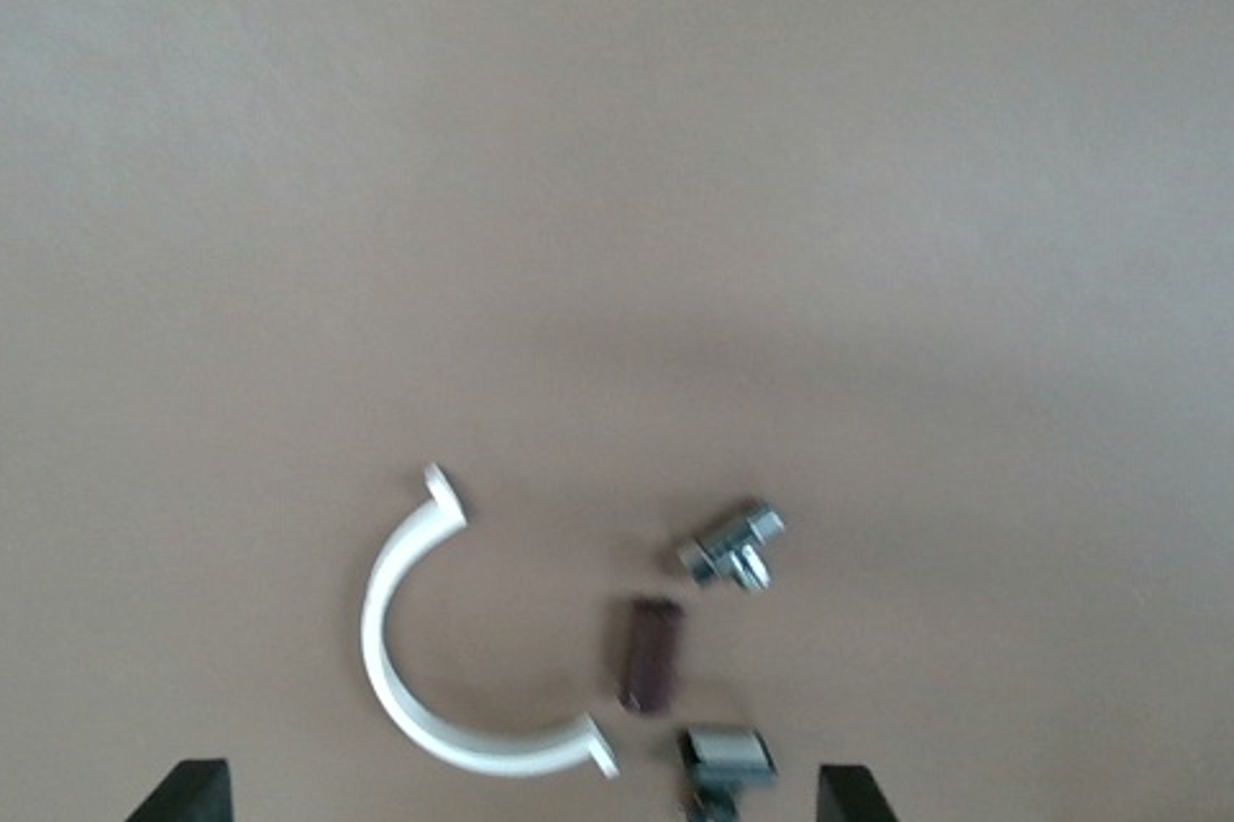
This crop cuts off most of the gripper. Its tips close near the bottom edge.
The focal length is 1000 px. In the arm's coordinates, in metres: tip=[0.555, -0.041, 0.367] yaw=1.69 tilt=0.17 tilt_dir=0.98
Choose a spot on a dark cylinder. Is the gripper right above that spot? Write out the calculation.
Dark cylinder: pixel (656, 618)
Going straight down, the gripper lands at: (477, 427)
Offset right in the image ≈ 0.092 m
Offset up in the image ≈ -0.108 m
Image right, in the arm's axes = (cos(yaw), sin(yaw)) = (cos(1.69), sin(1.69)) = (-0.119, 0.993)
Image up, in the arm's axes = (-sin(yaw), cos(yaw)) = (-0.993, -0.119)
Move = offset right × image right + offset up × image up = 0.092 × (-0.119, 0.993) + (-0.108) × (-0.993, -0.119) = (0.096, 0.104) m
New position = tip + move = (0.555, -0.041) + (0.096, 0.104) = (0.651, 0.063) m
Length of the move = √(0.096² + 0.104²) = 0.142 m
Lined up (within 0.02 m)? 0.142 ≥ 0.02, so no
